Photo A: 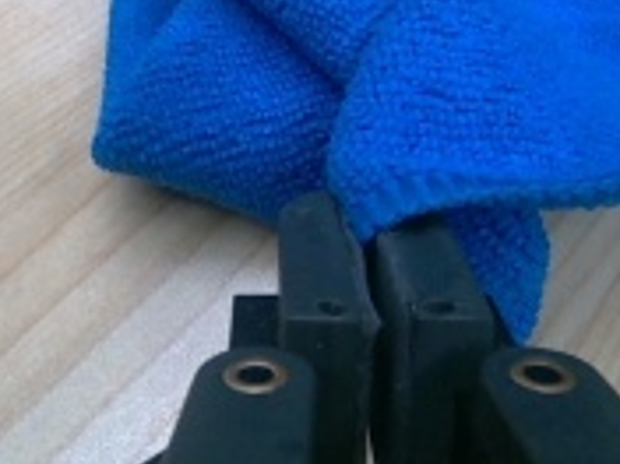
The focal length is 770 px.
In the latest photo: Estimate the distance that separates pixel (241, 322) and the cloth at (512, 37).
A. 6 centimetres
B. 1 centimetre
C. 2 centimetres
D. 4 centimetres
A. 6 centimetres
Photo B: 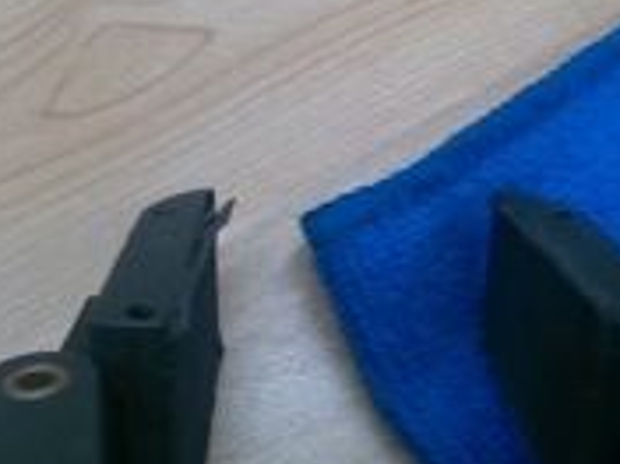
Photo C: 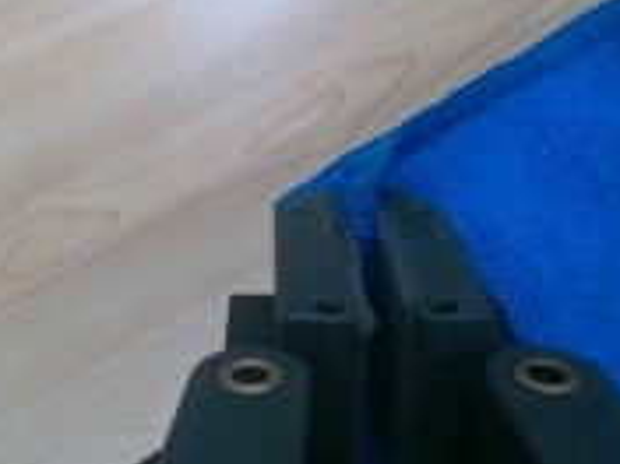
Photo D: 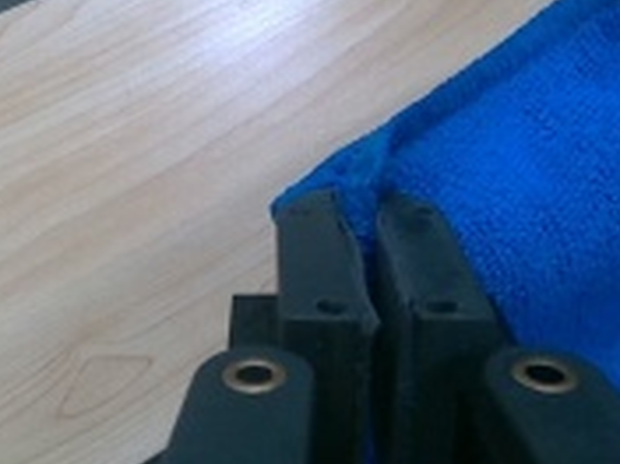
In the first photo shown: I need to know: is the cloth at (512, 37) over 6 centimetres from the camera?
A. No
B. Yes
B. Yes
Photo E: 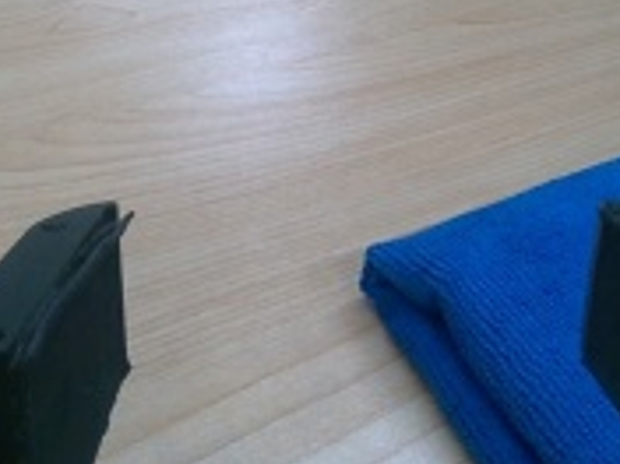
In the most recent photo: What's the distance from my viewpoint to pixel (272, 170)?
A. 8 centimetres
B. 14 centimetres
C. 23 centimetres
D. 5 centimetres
C. 23 centimetres
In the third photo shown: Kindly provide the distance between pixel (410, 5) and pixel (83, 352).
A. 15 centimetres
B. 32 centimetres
A. 15 centimetres
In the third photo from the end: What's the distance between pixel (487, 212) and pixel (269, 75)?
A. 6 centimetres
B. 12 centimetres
B. 12 centimetres
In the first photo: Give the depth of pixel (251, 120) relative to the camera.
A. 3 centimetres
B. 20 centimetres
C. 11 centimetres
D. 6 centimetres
C. 11 centimetres
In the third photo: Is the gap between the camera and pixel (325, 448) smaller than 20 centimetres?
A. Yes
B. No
A. Yes
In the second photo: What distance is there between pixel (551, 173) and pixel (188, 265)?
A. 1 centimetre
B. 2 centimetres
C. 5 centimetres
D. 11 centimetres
C. 5 centimetres
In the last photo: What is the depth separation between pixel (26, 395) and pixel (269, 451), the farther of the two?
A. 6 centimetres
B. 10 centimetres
B. 10 centimetres
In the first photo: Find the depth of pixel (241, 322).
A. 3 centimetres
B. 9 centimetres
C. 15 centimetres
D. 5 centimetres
B. 9 centimetres
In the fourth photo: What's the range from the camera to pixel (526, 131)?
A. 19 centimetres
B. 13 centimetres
B. 13 centimetres
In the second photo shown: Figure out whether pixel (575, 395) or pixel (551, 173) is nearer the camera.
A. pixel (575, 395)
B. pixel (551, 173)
A. pixel (575, 395)
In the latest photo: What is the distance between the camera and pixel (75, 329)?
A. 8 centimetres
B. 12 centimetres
A. 8 centimetres
